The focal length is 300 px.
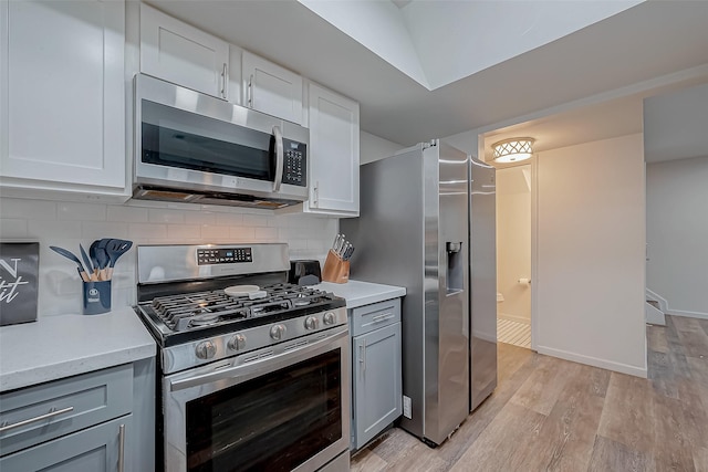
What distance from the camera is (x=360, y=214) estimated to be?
2.24m

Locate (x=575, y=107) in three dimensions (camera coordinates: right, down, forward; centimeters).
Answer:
(158, -91, 216)

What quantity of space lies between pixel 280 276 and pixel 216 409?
3.20 feet

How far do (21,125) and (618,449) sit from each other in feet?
10.6

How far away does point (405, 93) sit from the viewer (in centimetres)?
207

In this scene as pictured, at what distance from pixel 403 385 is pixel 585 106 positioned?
2.29 m

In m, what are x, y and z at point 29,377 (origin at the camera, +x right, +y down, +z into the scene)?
(-0.85, 0.37, 0.79)

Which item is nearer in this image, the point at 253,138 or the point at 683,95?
the point at 253,138

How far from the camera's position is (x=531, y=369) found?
2854mm

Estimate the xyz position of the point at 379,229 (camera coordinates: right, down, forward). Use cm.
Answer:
(18, -5, 211)

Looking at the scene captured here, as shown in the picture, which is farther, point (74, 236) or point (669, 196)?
point (669, 196)

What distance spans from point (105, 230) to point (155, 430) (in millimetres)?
942

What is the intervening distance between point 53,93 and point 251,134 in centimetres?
71

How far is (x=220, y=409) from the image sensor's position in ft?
3.63

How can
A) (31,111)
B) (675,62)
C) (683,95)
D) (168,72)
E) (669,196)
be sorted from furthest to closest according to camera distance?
1. (669,196)
2. (683,95)
3. (675,62)
4. (168,72)
5. (31,111)

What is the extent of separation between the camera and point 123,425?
945 millimetres

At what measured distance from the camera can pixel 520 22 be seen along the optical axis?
1594 millimetres

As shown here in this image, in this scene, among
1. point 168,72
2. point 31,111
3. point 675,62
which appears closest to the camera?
point 31,111

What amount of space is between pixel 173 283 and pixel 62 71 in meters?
0.97

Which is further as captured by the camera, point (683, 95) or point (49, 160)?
point (683, 95)

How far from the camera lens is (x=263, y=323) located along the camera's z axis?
1.21m

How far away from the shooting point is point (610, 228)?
9.45 ft

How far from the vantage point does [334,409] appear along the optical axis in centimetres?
149
